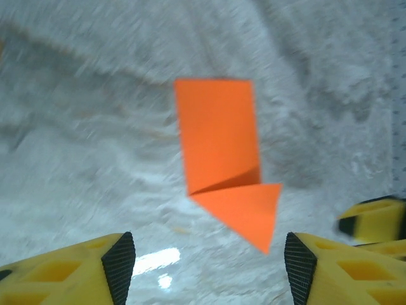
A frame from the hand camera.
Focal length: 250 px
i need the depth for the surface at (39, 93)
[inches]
5.7 inches.
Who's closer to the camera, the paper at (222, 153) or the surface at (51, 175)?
The surface at (51, 175).
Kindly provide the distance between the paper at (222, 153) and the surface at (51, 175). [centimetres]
14.1 centimetres.
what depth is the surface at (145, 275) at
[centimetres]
18.8 centimetres.
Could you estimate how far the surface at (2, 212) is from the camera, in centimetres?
13.4 centimetres.
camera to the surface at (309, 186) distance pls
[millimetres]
342 millimetres.
